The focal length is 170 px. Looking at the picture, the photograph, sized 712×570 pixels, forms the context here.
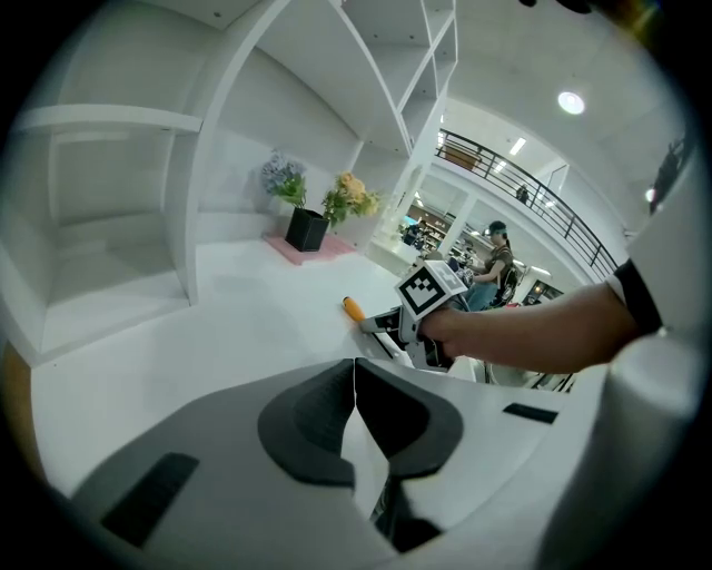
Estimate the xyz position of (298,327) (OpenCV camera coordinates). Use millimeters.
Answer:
(-98, 84, 286)

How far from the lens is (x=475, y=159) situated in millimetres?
3022

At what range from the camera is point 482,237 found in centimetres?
383.3

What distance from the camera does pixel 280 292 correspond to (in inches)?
13.61

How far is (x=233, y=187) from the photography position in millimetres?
368

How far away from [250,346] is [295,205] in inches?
17.64

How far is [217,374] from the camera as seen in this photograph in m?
0.157

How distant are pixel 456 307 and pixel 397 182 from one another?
2.146 ft

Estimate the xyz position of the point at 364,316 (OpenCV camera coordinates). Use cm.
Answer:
(2.4, 8.0, 37.1)

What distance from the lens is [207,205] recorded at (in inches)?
13.09

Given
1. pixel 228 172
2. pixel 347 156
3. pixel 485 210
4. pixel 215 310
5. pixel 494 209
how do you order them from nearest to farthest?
pixel 215 310 → pixel 228 172 → pixel 347 156 → pixel 494 209 → pixel 485 210

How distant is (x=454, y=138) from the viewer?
306.2 centimetres

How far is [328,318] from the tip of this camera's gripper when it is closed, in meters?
0.239

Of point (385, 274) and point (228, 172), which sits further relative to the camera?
point (385, 274)

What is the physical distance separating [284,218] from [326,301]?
38.6cm

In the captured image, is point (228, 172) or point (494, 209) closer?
point (228, 172)

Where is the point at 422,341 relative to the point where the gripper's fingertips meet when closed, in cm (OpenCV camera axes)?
(9.9, 4.0, 13.2)

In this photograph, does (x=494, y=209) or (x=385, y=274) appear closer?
(x=385, y=274)

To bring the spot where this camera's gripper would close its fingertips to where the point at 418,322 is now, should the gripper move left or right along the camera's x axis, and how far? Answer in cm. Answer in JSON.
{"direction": "right", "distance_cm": 8.6}

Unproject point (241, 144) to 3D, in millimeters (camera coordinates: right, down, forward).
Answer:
(-286, -352, 312)

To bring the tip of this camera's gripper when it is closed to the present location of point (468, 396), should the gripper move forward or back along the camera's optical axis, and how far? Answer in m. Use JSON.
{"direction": "back", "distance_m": 0.055}

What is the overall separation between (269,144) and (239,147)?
3.68 inches

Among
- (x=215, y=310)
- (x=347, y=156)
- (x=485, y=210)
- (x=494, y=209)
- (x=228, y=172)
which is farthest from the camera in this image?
(x=485, y=210)

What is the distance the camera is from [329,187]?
707mm

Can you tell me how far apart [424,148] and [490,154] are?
3.367 metres

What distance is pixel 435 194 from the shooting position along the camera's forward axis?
12.765 feet

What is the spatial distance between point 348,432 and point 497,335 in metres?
0.234
